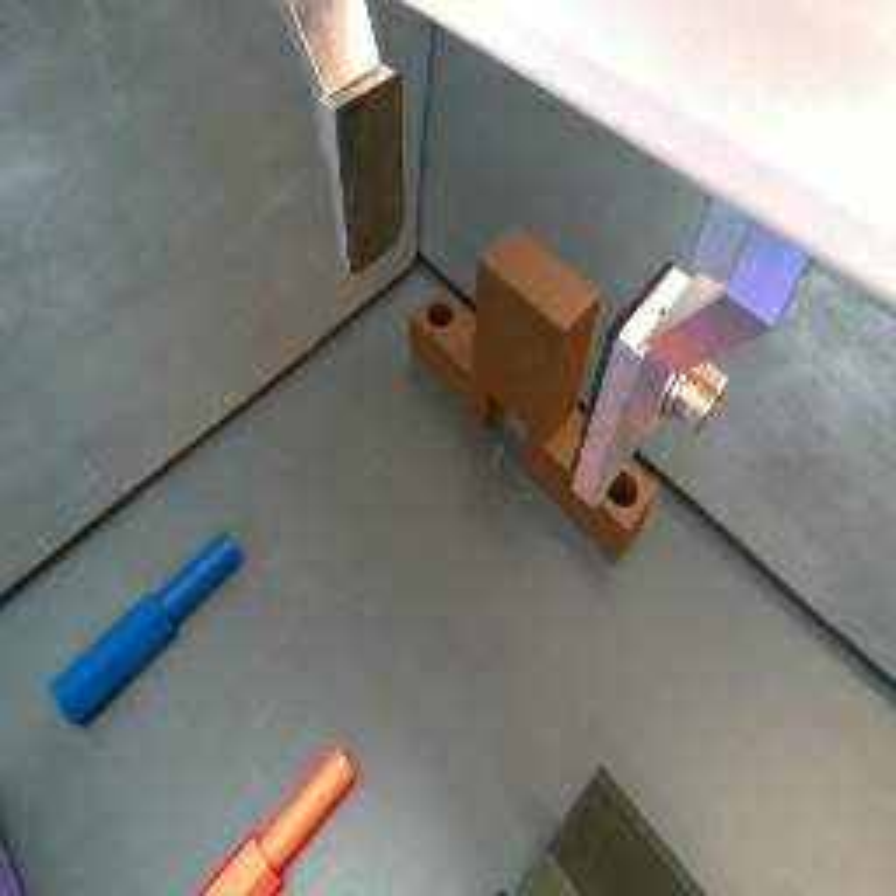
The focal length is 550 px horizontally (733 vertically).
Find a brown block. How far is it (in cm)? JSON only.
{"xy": [537, 316], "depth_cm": 28.0}
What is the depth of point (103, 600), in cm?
31.1
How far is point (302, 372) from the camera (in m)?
0.393
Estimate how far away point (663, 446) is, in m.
0.345
